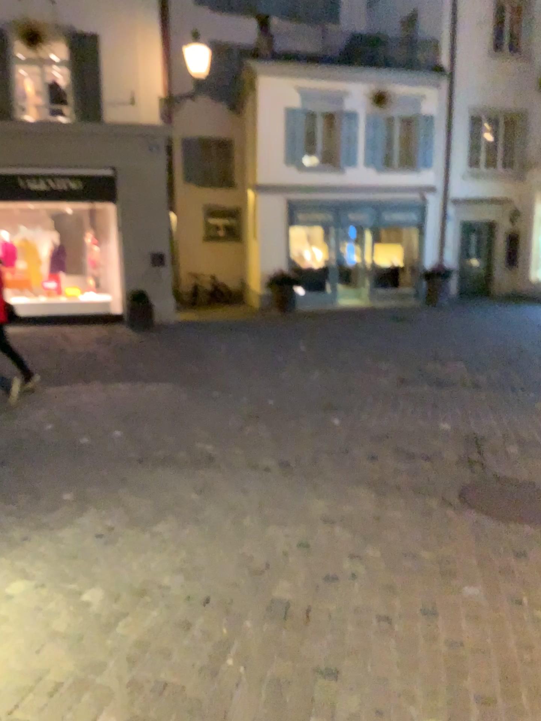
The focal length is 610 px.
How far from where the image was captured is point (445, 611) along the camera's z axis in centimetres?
286

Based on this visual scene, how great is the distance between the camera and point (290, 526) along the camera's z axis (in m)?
3.72

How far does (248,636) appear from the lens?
2.63 m

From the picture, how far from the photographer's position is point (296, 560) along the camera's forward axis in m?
3.29

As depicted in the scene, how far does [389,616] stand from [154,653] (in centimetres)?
106

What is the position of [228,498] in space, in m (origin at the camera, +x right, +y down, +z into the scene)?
(-0.28, 1.00, 4.16)

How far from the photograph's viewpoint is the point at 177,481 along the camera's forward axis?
4.48m

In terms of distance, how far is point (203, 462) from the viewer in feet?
16.1

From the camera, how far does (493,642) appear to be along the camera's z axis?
263 centimetres

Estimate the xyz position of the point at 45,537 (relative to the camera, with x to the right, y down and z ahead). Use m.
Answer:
(-1.35, 1.12, 3.65)

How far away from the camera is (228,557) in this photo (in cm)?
333

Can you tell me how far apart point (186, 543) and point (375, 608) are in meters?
1.18

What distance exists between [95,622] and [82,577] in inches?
17.5

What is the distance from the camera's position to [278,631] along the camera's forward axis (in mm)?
2676

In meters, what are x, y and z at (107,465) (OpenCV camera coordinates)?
(-1.30, 0.90, 4.86)
